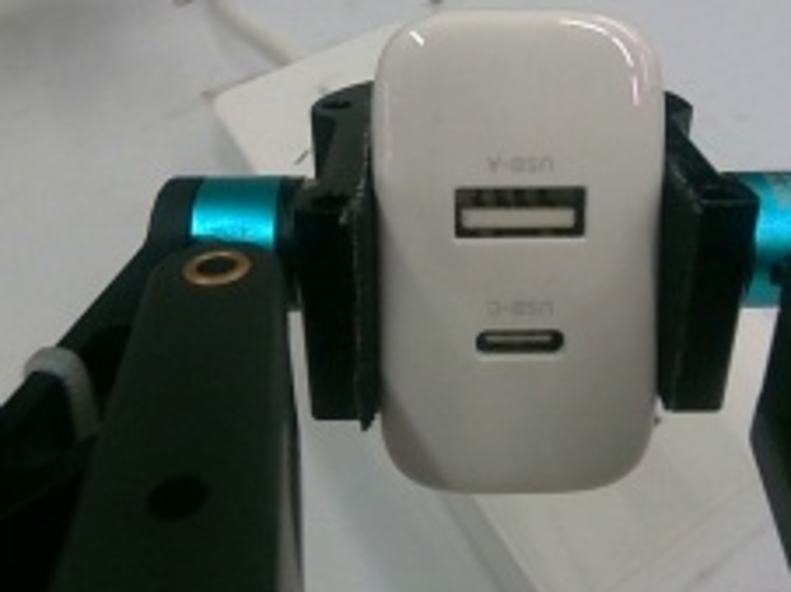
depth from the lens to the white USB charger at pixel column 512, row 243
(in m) approx. 0.094 m
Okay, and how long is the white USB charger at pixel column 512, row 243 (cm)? approx. 6.0 cm
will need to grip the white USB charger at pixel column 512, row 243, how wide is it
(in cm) approx. 3.4 cm
